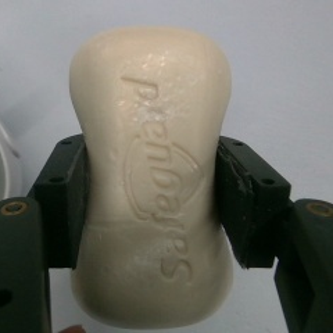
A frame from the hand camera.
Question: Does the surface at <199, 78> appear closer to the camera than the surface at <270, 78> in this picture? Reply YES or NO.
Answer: YES

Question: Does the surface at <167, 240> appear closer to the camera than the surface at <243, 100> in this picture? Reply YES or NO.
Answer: YES

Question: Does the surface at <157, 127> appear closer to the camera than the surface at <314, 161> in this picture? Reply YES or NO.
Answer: YES

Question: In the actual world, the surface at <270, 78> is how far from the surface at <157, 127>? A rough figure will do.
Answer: Approximately 0.17 meters

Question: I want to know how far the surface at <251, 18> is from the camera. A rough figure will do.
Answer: Approximately 0.22 meters

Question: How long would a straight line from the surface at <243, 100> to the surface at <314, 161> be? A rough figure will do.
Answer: Approximately 0.06 meters

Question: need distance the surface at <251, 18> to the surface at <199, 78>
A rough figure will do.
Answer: Approximately 0.17 meters

